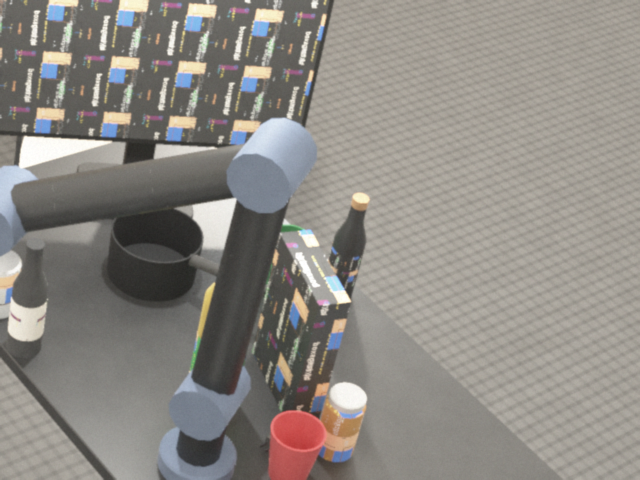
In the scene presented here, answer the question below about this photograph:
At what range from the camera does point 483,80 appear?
18.586 feet

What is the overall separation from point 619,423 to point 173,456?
1988 millimetres

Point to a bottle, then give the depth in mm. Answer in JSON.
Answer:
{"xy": [28, 304], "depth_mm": 2841}

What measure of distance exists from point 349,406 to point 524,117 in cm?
289.4

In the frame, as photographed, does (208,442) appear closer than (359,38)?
Yes

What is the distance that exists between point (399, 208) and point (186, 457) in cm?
235.3

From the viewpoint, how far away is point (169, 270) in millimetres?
3055

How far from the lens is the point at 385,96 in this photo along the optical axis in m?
5.47

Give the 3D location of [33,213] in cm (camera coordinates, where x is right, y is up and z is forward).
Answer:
(-41.8, 3.9, 247.6)

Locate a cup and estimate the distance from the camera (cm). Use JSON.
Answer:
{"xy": [294, 445], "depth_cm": 282.9}

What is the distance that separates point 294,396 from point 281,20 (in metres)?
0.72

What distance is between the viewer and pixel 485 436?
2.99m

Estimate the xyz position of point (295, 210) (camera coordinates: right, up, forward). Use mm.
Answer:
(-71, 85, 4903)

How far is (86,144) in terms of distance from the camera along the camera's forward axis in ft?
16.18

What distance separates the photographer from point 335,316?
2.77m

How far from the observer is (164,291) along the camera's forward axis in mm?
3086

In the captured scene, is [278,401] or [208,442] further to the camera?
[278,401]

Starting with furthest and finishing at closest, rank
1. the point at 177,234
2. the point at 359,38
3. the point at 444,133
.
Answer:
1. the point at 359,38
2. the point at 444,133
3. the point at 177,234

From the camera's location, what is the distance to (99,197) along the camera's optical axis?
8.022 ft
